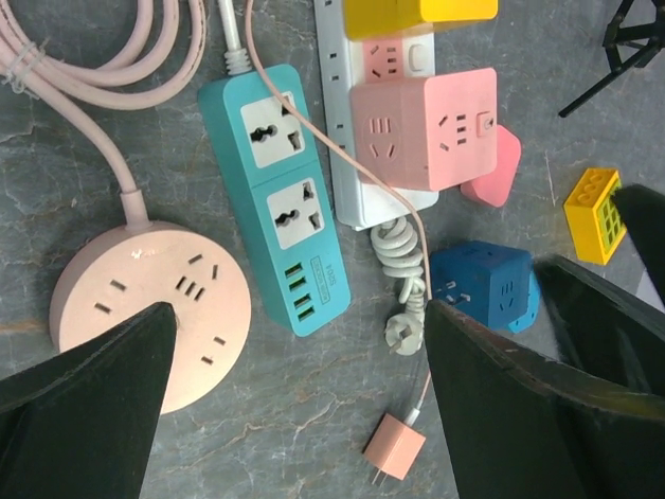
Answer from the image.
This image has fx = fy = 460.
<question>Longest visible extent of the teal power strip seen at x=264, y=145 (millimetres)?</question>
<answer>Taking its longest dimension, the teal power strip seen at x=264, y=145 measures about 156 millimetres.</answer>
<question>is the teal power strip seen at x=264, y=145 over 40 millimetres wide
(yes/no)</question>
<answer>Yes</answer>
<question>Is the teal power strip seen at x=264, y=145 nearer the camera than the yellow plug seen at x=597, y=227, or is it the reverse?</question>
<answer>Looking at the teal power strip seen at x=264, y=145 and the yellow plug seen at x=597, y=227, what sits nearer the lens is the teal power strip.</answer>
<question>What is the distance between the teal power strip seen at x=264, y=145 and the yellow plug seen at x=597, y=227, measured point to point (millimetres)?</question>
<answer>The straight-line distance between the teal power strip seen at x=264, y=145 and the yellow plug seen at x=597, y=227 is 436 millimetres.</answer>
